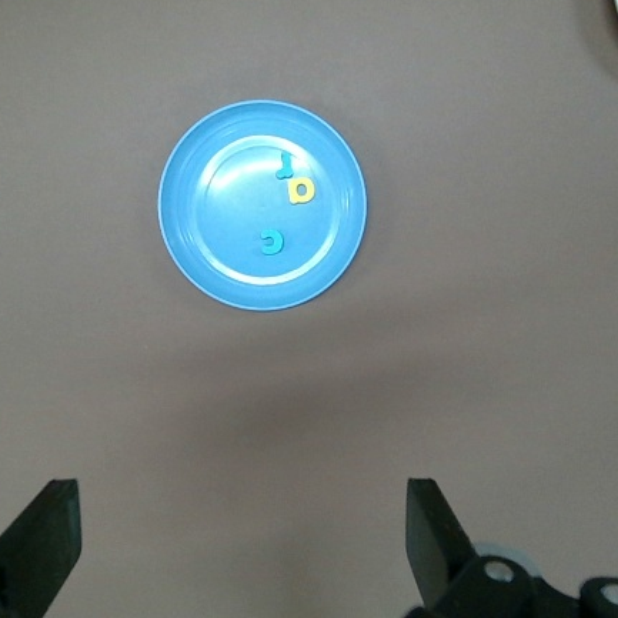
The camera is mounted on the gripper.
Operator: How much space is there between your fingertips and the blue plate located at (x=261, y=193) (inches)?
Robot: 15.9
